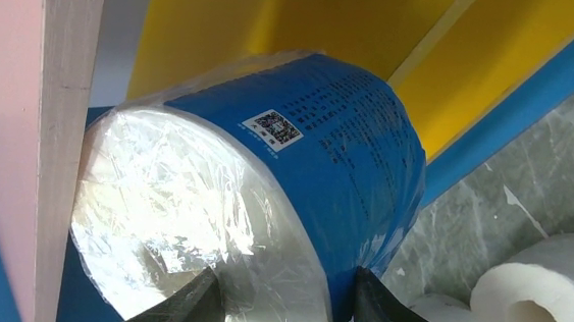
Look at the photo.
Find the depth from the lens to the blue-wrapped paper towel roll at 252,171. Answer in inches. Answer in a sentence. From the lens, the blue-wrapped paper towel roll at 252,171 is about 4 in away.
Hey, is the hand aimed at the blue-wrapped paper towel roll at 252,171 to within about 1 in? no
